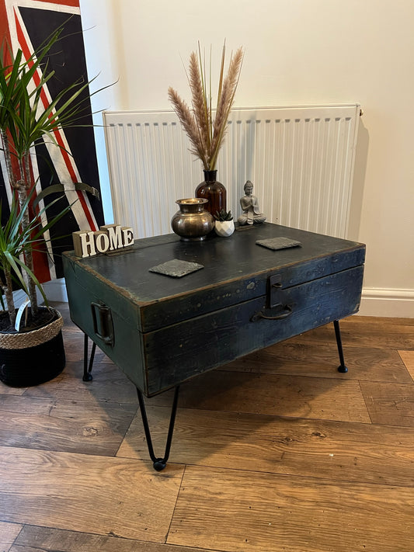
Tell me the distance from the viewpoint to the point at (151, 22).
1.94 m
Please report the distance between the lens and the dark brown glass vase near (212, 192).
1.75 m
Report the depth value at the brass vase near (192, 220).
1.62 m
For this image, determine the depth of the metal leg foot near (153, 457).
1.41 m
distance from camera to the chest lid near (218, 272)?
1.41 m
